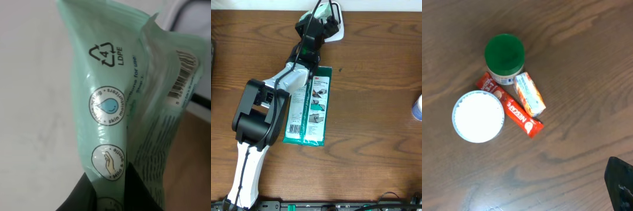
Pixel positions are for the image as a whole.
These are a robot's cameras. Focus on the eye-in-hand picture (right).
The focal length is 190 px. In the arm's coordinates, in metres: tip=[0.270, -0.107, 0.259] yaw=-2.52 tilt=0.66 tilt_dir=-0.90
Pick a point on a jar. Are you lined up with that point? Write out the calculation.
Jar: pixel (504, 54)
Where the gripper would land if it went straight down: (513, 155)
Gap right in the image ≈ -0.013 m
Gap up in the image ≈ 0.161 m
Image right, in the arm's axes = (cos(yaw), sin(yaw)) = (cos(-2.52), sin(-2.52)) = (-0.813, -0.582)
Image up, in the arm's axes = (-sin(yaw), cos(yaw)) = (0.582, -0.813)
Move = gap right * image right + gap up * image up = -0.013 * (-0.813, -0.582) + 0.161 * (0.582, -0.813) = (0.104, -0.123) m
Goal = tip + move = (0.270, -0.107) + (0.104, -0.123) = (0.374, -0.230) m
Length of the move = sqrt(0.104^2 + (-0.123)^2) = 0.161 m
Lined up (within 0.02 m)? 0.161 >= 0.02, so no
